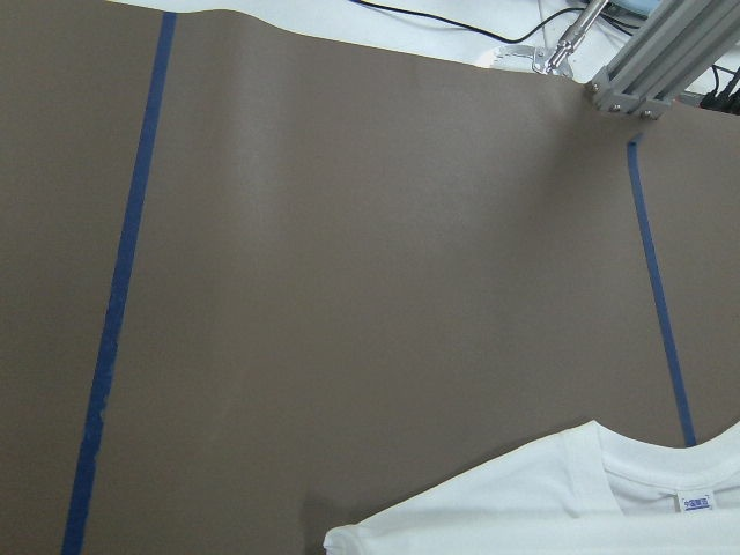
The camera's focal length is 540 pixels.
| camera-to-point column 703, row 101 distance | 624 mm |
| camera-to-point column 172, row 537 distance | 291 mm |
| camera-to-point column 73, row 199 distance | 346 mm |
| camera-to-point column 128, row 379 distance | 315 mm |
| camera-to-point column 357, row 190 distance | 398 mm |
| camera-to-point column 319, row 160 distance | 400 mm |
